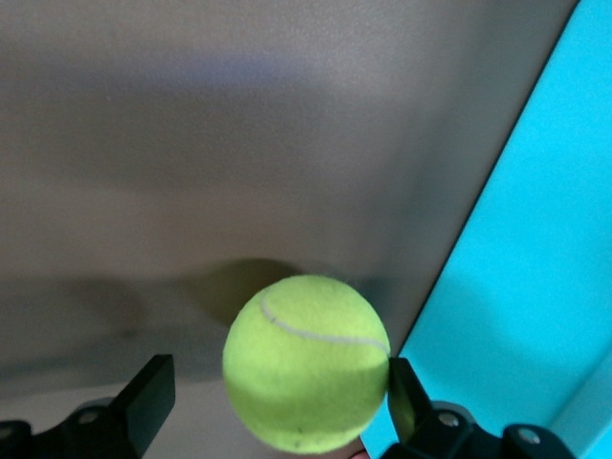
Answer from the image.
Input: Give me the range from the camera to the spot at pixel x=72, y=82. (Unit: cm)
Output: 10.0 cm
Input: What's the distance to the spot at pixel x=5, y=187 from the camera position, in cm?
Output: 10.4 cm
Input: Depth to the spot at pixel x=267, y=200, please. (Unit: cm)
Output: 14.6 cm
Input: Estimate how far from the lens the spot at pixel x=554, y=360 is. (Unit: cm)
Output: 16.2 cm
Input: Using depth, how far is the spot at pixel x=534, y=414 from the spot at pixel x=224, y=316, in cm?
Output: 14.7 cm
